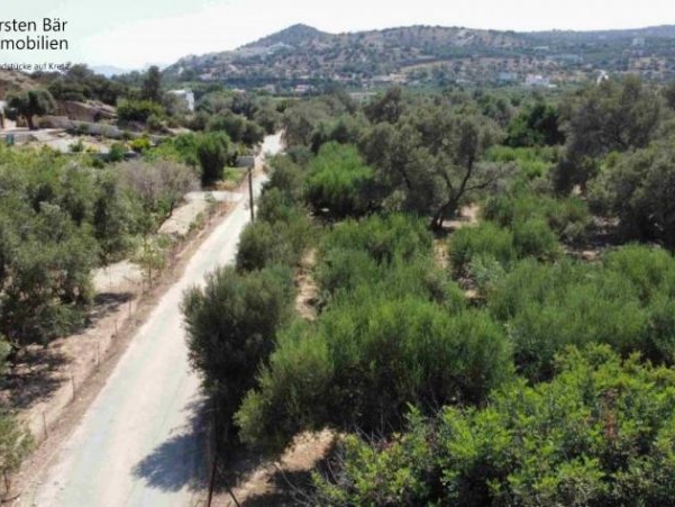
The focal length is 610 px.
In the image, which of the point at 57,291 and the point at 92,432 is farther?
the point at 57,291

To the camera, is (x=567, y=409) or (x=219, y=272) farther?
(x=219, y=272)

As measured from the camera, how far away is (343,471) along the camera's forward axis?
34.2 feet

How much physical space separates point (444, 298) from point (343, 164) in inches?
986

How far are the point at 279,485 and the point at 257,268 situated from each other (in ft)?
34.6

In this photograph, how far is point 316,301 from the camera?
77.3 feet

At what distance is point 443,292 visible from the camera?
64.7ft

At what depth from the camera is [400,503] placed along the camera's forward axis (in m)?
9.35

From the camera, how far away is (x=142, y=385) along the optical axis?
18.5 m

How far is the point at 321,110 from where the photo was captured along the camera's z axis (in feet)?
253

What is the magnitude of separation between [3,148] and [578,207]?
3501 centimetres

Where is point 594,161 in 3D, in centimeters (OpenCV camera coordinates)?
(1690, -605, 3949)

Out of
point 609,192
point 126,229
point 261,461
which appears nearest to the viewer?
point 261,461

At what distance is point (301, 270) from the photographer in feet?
92.9

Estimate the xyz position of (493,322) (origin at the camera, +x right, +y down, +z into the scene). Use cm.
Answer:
(392, 172, 1516)

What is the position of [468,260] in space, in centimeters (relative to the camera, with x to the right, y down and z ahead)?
(552, 28, 2537)

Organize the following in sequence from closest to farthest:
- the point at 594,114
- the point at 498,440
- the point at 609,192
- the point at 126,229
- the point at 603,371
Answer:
the point at 498,440 < the point at 603,371 < the point at 126,229 < the point at 609,192 < the point at 594,114

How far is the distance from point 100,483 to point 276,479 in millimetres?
4027

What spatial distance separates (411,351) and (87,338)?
13.9m

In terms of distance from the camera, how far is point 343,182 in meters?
39.4

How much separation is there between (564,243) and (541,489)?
2589cm

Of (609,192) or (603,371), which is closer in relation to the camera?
(603,371)

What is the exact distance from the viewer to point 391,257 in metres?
24.3
